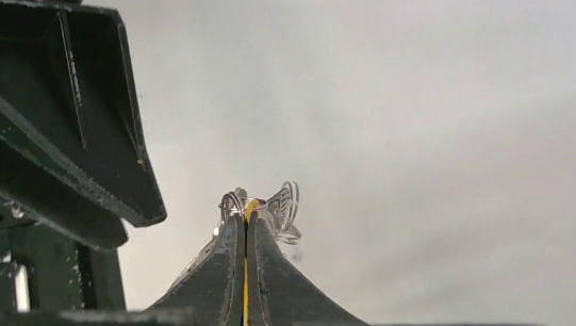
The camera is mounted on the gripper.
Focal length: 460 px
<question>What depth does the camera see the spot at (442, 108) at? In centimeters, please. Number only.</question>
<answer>52.2</answer>
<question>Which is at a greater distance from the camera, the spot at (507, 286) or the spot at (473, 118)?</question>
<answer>spot at (473, 118)</answer>
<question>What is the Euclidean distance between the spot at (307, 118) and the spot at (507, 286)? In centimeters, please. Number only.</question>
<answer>25.6</answer>
